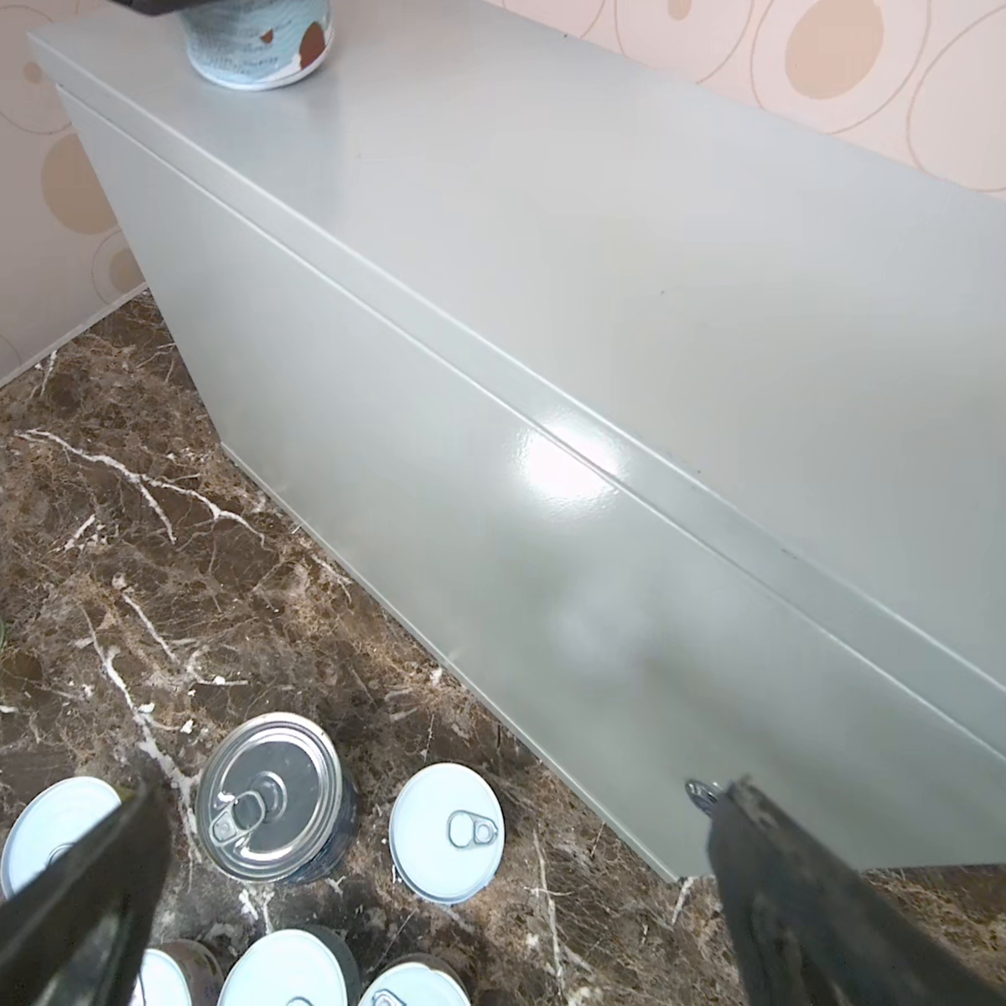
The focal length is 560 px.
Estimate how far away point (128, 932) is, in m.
0.083
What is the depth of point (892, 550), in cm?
15.0
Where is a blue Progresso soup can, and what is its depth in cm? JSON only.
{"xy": [255, 44], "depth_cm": 26.0}
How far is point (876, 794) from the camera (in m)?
0.188
